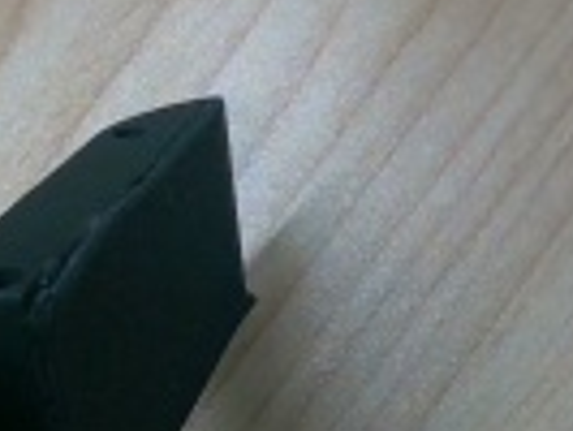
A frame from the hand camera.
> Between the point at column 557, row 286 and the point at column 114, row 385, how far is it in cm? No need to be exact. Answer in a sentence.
Measured point to point, the point at column 114, row 385 and the point at column 557, row 286 are 5cm apart.
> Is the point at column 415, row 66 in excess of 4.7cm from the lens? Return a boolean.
true
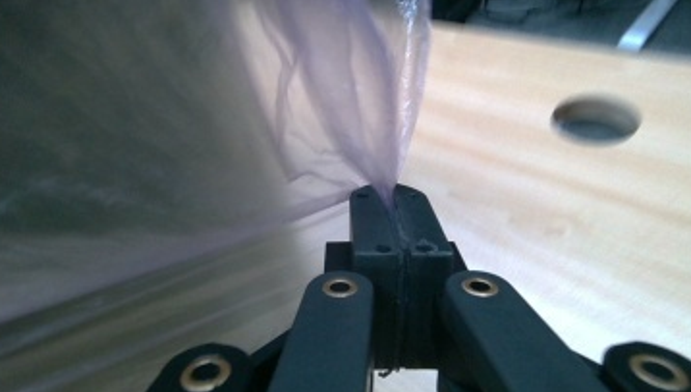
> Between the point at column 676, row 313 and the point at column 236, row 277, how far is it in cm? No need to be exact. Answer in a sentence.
Measured point to point, the point at column 236, row 277 and the point at column 676, row 313 are 20cm apart.
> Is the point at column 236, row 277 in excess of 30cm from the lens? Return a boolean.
false
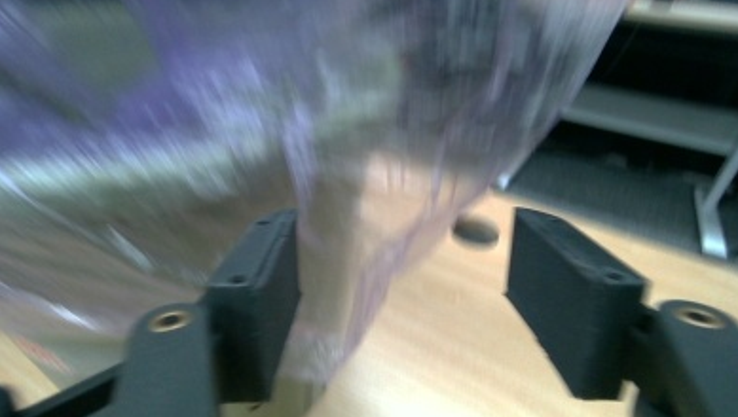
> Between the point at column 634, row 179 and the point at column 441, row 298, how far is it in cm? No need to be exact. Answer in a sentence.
Measured point to point, the point at column 441, row 298 and the point at column 634, row 179 are 192cm apart.
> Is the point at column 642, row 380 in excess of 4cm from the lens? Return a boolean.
true
